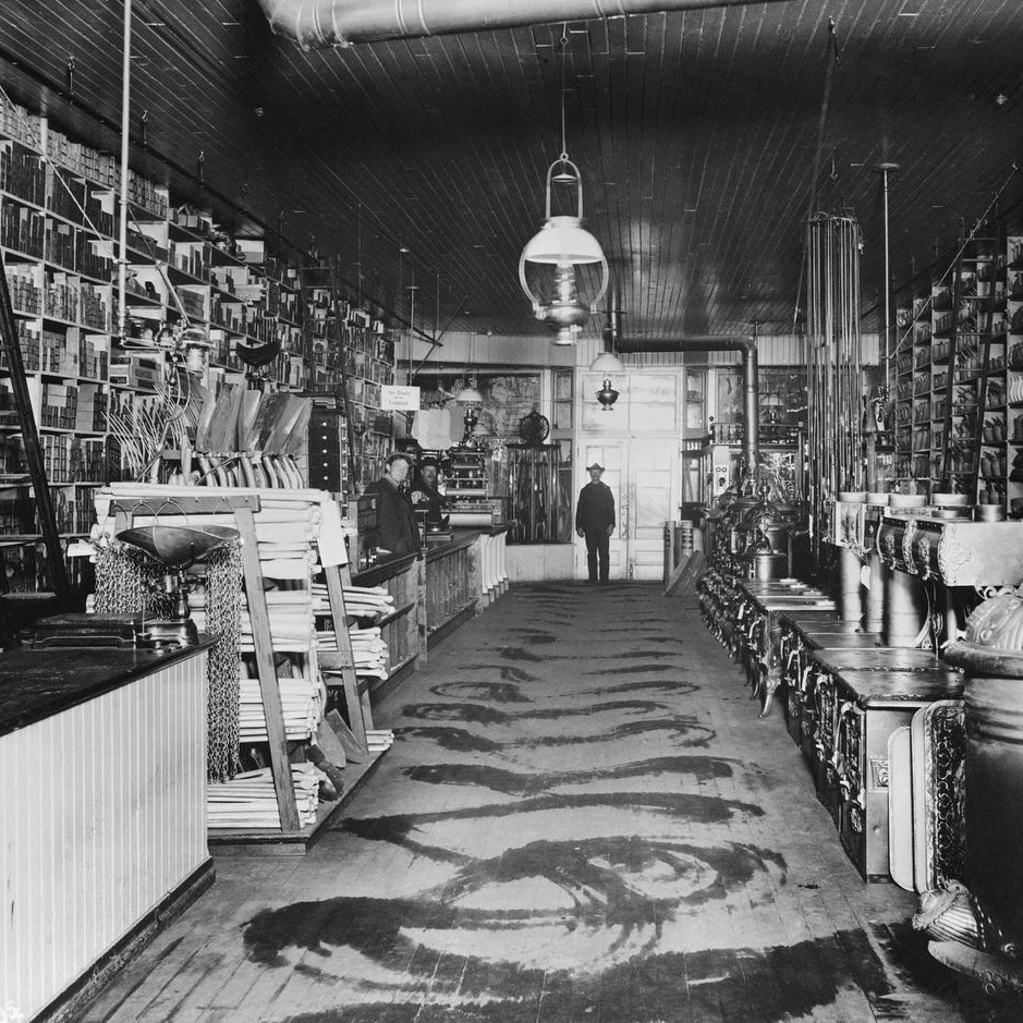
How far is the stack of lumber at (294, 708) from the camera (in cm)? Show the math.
Edges: (239, 709), (322, 709)
True size ≈ 32.4 cm
Size in the image = 322 - 239 = 83 px
Focal length ≈ 1130 px
Distance = focal length * true size / size in the image = 1130 * 32.4 / 83 = 441.1 cm
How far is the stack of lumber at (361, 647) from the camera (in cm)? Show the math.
Edges: (317, 654), (389, 654)
True size ≈ 34.6 cm
Size in the image = 389 - 317 = 72 px
Distance = focal length * true size / size in the image = 1130 * 34.6 / 72 = 543.0 cm
